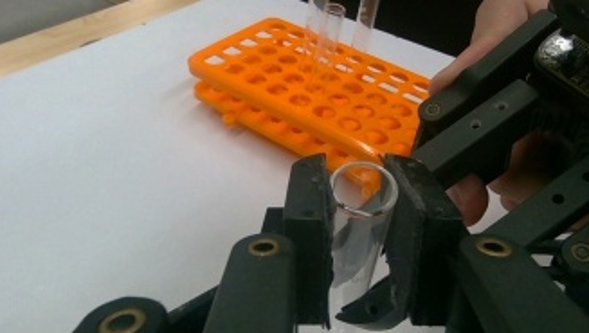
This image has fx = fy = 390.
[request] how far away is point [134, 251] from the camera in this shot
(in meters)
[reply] 0.258
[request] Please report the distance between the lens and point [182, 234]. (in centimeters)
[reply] 26.9
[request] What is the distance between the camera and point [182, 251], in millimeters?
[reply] 260
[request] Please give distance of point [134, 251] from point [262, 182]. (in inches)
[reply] 4.1
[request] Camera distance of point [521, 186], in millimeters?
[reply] 162
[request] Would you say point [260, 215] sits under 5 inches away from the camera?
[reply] no
